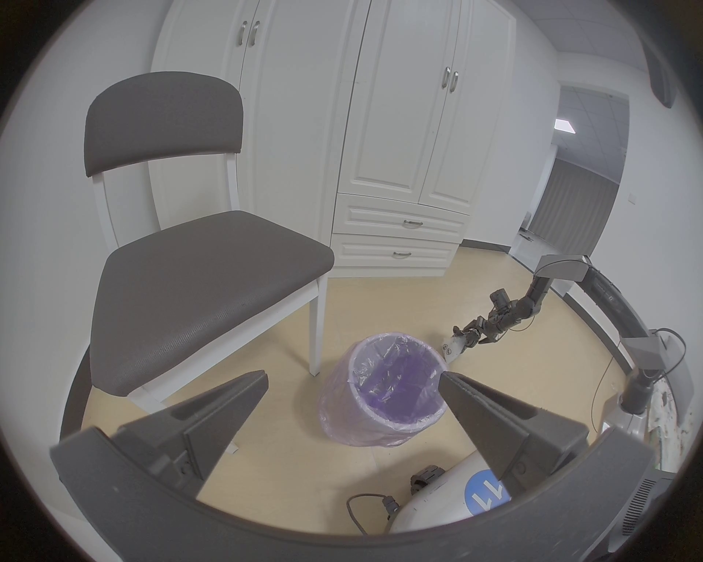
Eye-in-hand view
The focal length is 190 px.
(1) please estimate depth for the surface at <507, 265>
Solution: 1737 millimetres
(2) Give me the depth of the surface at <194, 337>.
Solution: 156 millimetres
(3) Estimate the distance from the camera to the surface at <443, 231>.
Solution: 986 millimetres
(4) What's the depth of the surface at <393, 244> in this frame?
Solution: 967 millimetres
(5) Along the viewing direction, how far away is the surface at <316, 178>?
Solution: 688 millimetres
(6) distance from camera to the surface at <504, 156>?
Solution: 1277 millimetres
